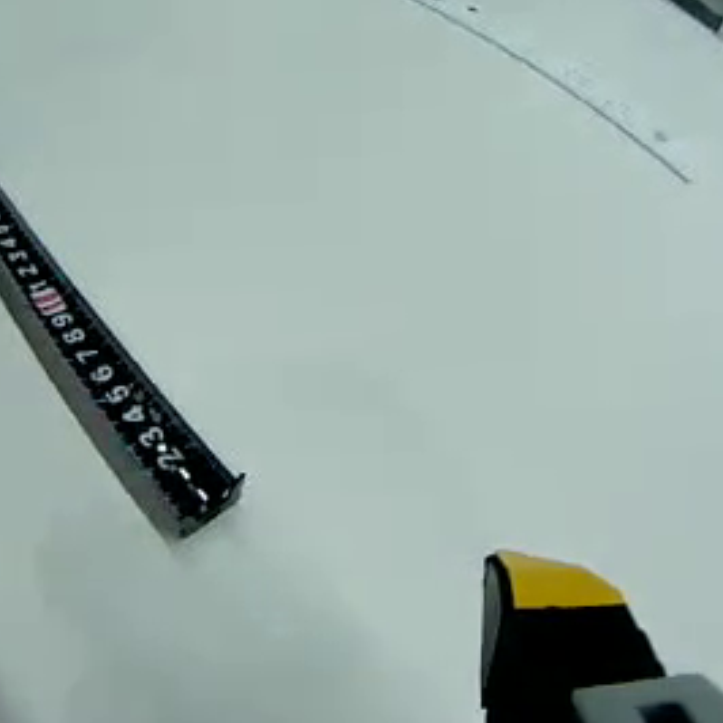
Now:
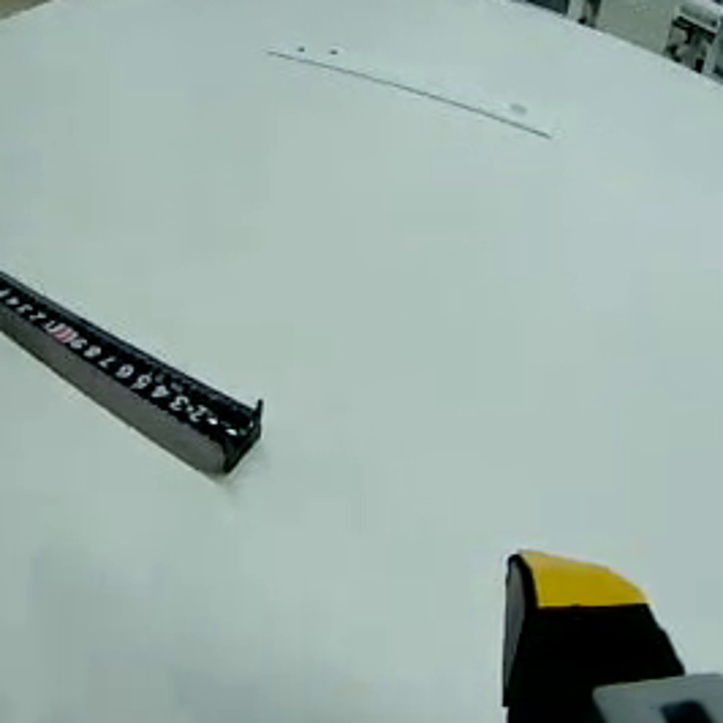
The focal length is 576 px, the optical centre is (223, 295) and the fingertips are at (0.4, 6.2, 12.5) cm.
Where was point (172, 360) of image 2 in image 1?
[155, 381]
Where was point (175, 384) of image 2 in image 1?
[154, 410]
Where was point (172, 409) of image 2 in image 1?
[141, 444]
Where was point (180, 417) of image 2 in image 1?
[148, 458]
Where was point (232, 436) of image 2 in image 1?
[204, 499]
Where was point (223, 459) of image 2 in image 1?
[185, 525]
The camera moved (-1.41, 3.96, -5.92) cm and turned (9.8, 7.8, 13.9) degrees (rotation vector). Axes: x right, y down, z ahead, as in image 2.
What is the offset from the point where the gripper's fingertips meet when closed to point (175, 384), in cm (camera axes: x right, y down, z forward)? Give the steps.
Match in image 1: (154, 410)
Lens distortion: small
Without the rotation = (154, 410) rotated by (-9.8, -7.8, -13.9) degrees = (112, 545)
Parallax in y = 545 - 384 = 161 px
Pixels from centre = 545 - 295 = 250 px
Depth = (focal length × move down - pixels from centre × move ahead) / parallax = (576 × 3.96 - 250 × (-5.92)) / 161 = (2280.96 - (-1480)) / 161 = 3760.96 / 161 = 23.4 cm
Right of the camera = (x - centre x) × depth / focal length = (175 - 223) × 23.4 / 576 = -1.9 cm
Down from the camera = (y - centre y) × depth / focal length = (384 - 295) × 23.4 / 576 = 3.6 cm
From the fingertips = (right, down, depth) - fingertips = (-1.9, 3.6, 23.4) - (0.4, 6.2, 12.5) = (-2.3, -2.6, 10.9) cm
Between the fingers? no
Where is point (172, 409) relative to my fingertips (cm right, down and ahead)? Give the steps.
Match in image 1: (141, 444)
Lens distortion: small
Without the rotation = (141, 444) rotated by (-9.8, -7.8, -13.9) degrees = (106, 587)
Parallax in y = 587 - 409 = 178 px
Pixels from centre = 587 - 295 = 292 px
Depth = (focal length × move down - pixels from centre × move ahead) / parallax = (576 × 3.96 - 292 × (-5.92)) / 178 = (2280.96 - (-1728.64)) / 178 = 4009.6 / 178 = 22.5 cm
Right of the camera = (x - centre x) × depth / focal length = (172 - 223) × 22.5 / 576 = -2.0 cm
Down from the camera = (y - centre y) × depth / focal length = (409 - 295) × 22.5 / 576 = 4.5 cm
From the fingertips = (right, down, depth) - fingertips = (-2.0, 4.5, 22.5) - (0.4, 6.2, 12.5) = (-2.4, -1.7, 10.0) cm
Between the fingers? no
